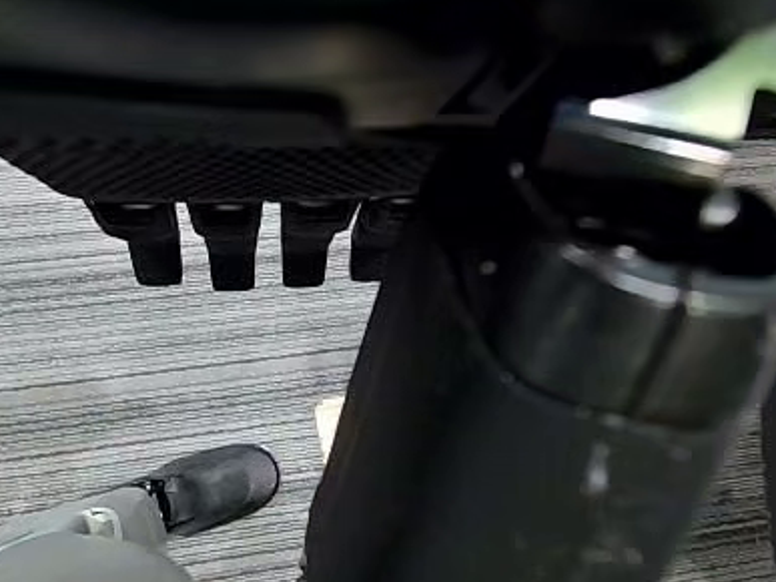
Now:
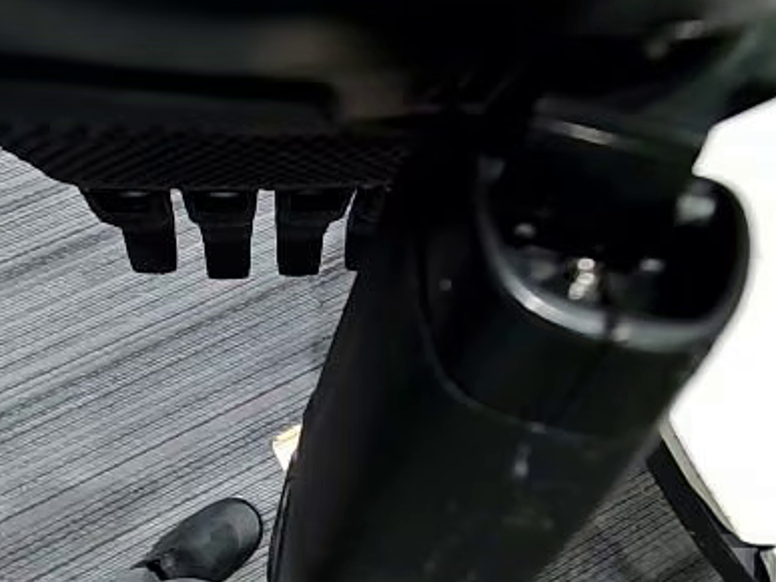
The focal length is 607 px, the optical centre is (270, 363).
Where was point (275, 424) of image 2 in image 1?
[325, 387]
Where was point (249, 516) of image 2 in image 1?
[268, 470]
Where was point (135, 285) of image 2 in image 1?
hidden
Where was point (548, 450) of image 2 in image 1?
on the gripper
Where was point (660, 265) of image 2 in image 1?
on the gripper
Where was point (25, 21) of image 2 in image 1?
on the gripper
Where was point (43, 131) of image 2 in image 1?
on the gripper
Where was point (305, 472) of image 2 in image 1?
on the gripper
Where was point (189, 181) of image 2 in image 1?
on the gripper
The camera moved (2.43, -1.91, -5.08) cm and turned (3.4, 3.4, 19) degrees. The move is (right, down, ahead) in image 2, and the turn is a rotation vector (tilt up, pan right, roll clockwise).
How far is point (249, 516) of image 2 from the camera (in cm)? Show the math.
Match in image 1: (268, 470)
Lens distortion: small
With the camera's turn undone = (268, 470) rotated by (-3.4, -3.4, -19) degrees = (274, 508)
Shift in x = 274 - 249 = 25 px
Pixels from centre = 274 - 270 = 4 px
Depth = (focal length * move right - pixels from centre * move ahead) / shift = (607 * 2.43 - 4 * (-5.08)) / 25 = (1475.01 - (-20.32)) / 25 = 1495.33 / 25 = 59.8 cm
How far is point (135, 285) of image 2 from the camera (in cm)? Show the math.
Match in image 1: hidden, so can't triangulate
Estimated depth: about 64.2 cm
